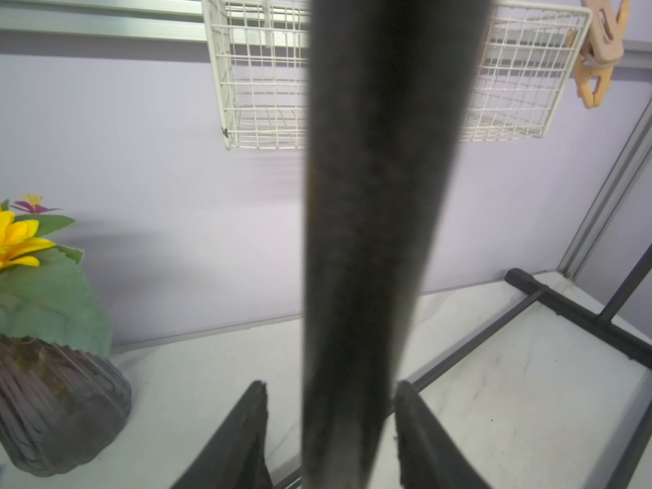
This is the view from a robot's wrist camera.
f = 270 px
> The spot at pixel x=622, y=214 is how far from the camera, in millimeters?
Its depth is about 526 millimeters.
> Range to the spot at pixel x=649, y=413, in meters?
Around 0.352 meters.
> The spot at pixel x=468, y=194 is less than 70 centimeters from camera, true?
Yes
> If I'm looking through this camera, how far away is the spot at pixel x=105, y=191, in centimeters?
It's about 33.8 centimeters away.
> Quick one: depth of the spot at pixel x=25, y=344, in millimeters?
About 245 millimeters.
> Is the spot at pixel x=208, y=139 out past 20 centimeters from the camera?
Yes
